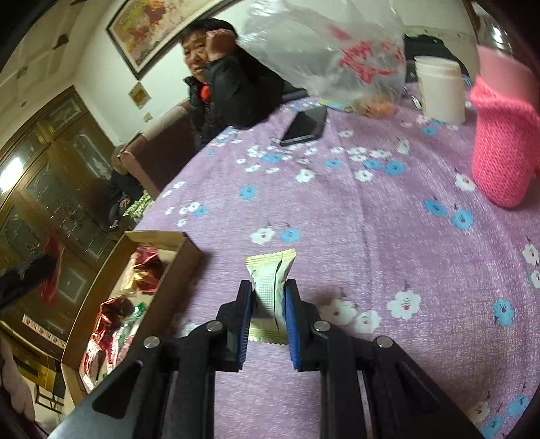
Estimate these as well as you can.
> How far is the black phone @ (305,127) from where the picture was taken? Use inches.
Its depth is about 13.6in.
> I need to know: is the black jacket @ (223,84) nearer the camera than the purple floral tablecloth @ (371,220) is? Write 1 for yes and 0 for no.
0
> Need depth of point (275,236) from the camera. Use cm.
Estimated at 21.1cm.
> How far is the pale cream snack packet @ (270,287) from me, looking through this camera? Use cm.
The camera is 11.1cm from the pale cream snack packet @ (270,287).
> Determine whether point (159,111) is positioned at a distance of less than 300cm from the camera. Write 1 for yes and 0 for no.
1
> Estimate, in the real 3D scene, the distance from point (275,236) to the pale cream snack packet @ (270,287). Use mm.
That's roughly 104mm.
